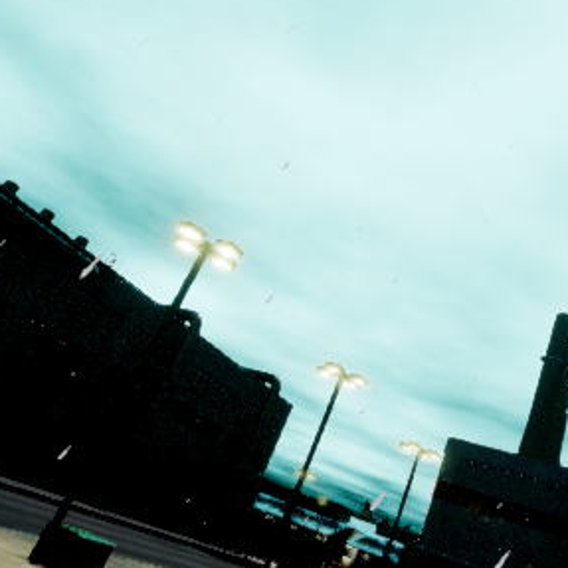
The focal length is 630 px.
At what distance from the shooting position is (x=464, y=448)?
35.2 m

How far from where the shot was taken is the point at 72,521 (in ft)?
119

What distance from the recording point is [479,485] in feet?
111

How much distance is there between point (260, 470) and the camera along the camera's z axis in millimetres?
66029

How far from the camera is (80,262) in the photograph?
45214mm

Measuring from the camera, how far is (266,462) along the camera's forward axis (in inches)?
2622

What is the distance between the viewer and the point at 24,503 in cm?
3601
